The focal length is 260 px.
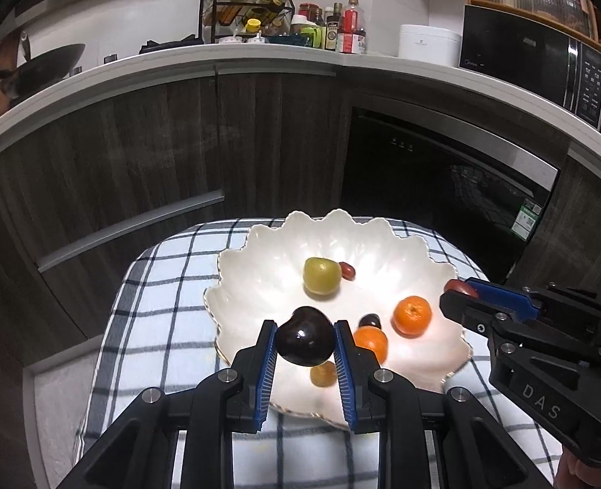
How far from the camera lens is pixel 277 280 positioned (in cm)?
32.5

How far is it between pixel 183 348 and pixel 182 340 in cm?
1.1

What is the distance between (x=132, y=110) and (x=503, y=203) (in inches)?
32.08

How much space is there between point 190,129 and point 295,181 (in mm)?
370

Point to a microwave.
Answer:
(529, 65)

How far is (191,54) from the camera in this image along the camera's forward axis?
0.40m

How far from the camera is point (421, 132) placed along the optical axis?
54.0 centimetres

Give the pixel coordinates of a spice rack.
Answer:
(245, 15)

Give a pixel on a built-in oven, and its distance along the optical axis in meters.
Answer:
[433,178], 0.561 meters

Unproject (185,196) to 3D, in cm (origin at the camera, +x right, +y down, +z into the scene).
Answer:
(-29.7, -12.6, 61.2)

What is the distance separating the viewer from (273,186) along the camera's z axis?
29.80 inches

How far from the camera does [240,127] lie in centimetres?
59.3

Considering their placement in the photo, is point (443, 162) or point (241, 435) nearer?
point (241, 435)

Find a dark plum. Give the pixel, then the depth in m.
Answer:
[304, 341], 0.104 m

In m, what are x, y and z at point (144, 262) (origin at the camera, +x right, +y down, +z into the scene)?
(-0.242, 0.024, 0.346)

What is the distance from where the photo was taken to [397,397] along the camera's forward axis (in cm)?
6.5

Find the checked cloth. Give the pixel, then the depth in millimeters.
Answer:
(161, 312), 281 millimeters

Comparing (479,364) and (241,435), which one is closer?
(241,435)

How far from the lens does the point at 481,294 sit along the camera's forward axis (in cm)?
13.4

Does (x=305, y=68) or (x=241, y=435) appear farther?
(x=305, y=68)

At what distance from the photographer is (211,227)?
1.417 ft

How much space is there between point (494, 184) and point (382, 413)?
56.0 centimetres

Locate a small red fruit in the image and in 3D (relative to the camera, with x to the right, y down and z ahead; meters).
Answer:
(348, 270), at (0.064, 0.035, 0.338)
